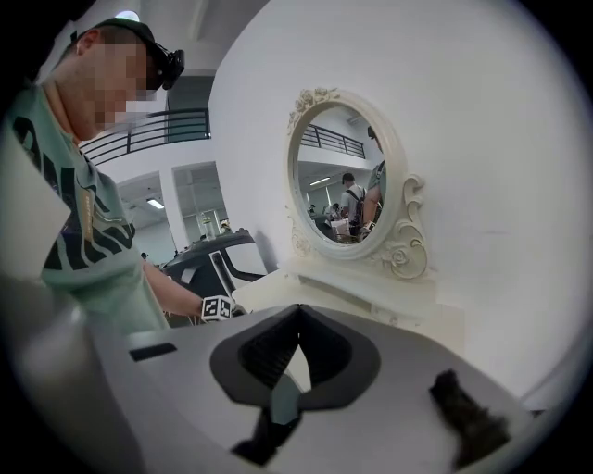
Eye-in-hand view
[INFO] point [273, 229] vs point [208, 173] nearer: point [273, 229]
[INFO] depth at point [263, 230] (inches): 47.2
[INFO] point [399, 269] depth (from camera) (inches): 15.4
[INFO] estimated 3D distance, point [399, 269] to point [253, 251] (inches): 37.5
[INFO] point [245, 154] camera range (inches): 43.0
[INFO] point [272, 268]/point [253, 251] farther from lens: point [272, 268]
